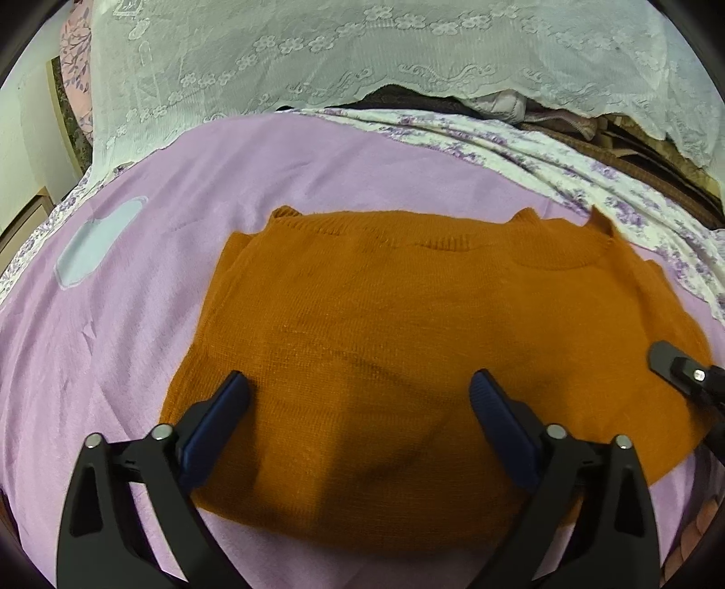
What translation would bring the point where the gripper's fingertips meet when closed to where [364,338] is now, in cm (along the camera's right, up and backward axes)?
(0.3, 1.7, 1.0)

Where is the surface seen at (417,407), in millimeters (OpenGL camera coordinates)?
(23, -44, -103)

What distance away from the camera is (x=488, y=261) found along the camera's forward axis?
5.83 inches

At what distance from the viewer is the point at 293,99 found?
0.469 metres

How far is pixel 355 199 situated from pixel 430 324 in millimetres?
151

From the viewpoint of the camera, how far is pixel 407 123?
0.334 meters

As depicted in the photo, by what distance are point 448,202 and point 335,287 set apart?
145 millimetres

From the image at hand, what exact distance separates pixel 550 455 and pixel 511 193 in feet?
0.794

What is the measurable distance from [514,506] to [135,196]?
518mm

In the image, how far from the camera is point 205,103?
1.546 feet

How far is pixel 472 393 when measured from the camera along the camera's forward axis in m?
0.101

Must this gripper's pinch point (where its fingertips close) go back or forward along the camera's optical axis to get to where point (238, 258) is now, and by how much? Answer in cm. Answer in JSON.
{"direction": "forward", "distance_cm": 3.1}

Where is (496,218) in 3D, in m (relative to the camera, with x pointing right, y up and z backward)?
(0.115, 0.066, -0.205)

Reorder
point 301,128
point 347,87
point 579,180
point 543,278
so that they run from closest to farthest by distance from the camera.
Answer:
point 543,278 < point 579,180 < point 301,128 < point 347,87

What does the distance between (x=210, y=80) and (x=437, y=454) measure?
0.751 meters

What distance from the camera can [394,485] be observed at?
0.281ft

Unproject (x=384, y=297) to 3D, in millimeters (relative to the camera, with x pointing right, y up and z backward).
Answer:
(13, 0, -133)

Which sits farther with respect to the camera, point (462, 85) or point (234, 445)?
point (462, 85)

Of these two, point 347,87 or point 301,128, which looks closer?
point 301,128

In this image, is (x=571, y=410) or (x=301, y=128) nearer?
(x=571, y=410)

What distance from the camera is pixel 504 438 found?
76mm

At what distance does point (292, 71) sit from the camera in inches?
16.40

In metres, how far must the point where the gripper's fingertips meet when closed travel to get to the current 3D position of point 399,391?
0.029

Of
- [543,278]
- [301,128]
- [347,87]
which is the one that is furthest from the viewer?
[347,87]

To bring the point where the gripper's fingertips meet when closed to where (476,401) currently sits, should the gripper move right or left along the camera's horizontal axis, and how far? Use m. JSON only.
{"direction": "right", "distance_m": 0.047}

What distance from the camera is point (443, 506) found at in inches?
3.11
